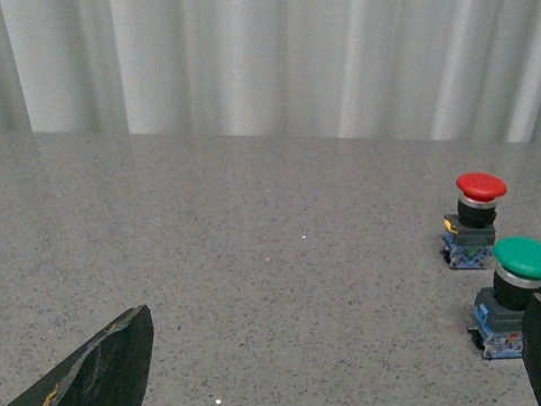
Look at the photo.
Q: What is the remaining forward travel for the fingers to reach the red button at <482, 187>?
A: Looking down the gripper's axis, the fingertips are behind the red button at <482, 187> by 0.235 m.
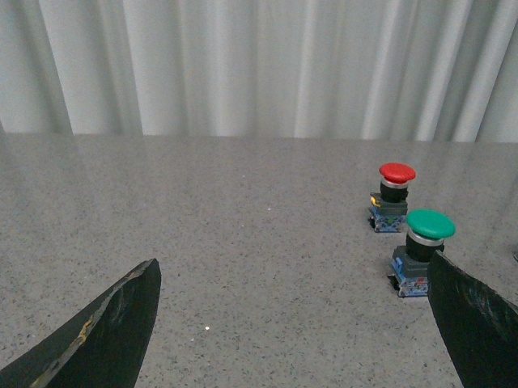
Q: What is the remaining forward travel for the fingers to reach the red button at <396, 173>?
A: Looking down the gripper's axis, the fingertips are behind the red button at <396, 173> by 0.237 m.
